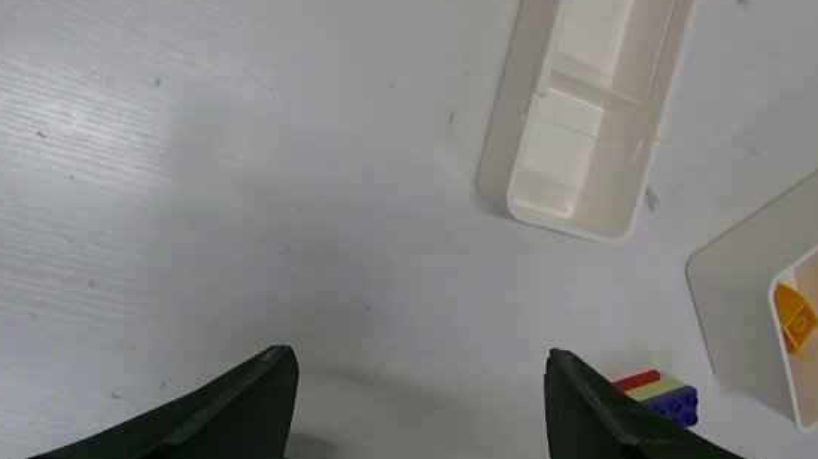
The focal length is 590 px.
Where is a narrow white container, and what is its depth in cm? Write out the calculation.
Pixel: (607, 3)
Edges: (509, 48), (669, 91)
Apparent size = √((669 - 509)² + (91 - 48)²) = 166 px
True size ≈ 10.6 cm
Distance = focal length · true size / apparent size = 590 · 10.6 / 166 = 37.7 cm
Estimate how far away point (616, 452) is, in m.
0.08
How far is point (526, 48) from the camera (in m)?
0.36
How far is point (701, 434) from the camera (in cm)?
53.7
